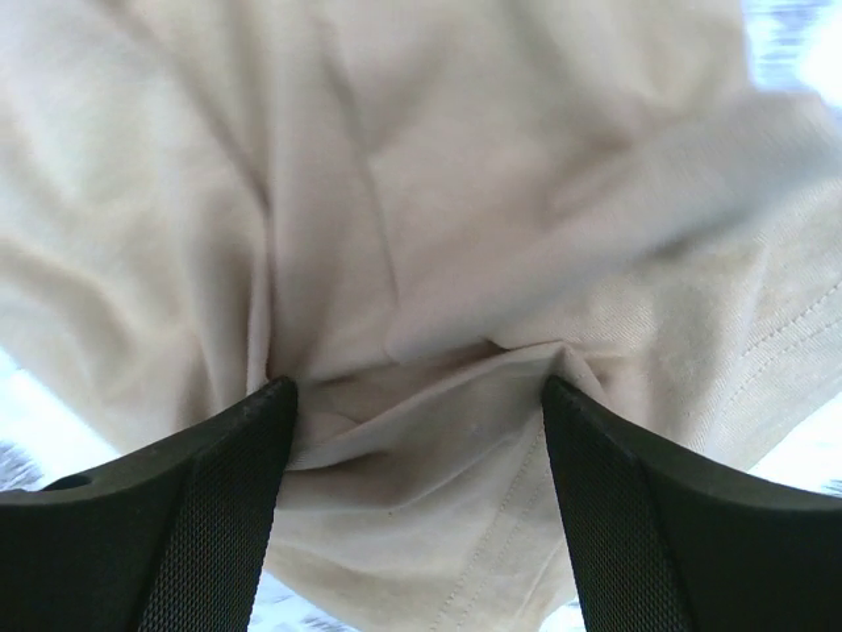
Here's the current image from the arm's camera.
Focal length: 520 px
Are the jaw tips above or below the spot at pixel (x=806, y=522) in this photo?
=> Above
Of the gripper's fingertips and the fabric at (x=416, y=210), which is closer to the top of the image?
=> The fabric at (x=416, y=210)
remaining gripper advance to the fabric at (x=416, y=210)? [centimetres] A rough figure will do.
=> About 3 cm
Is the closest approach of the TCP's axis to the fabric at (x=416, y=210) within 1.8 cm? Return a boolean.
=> False
